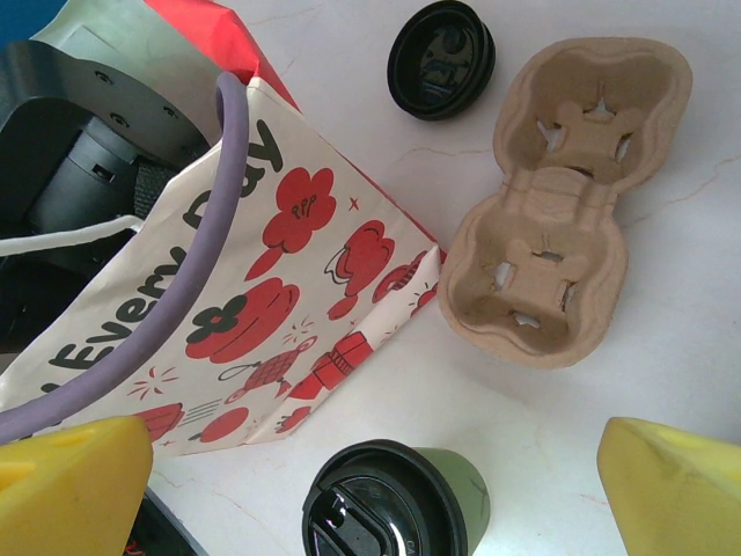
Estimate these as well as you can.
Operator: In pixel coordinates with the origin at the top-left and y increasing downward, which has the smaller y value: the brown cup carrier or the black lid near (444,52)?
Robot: the black lid
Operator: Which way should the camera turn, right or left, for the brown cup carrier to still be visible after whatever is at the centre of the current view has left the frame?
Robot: right
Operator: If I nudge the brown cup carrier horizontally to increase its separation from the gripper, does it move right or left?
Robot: right
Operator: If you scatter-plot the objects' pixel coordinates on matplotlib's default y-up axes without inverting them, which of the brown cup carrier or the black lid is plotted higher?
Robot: the brown cup carrier
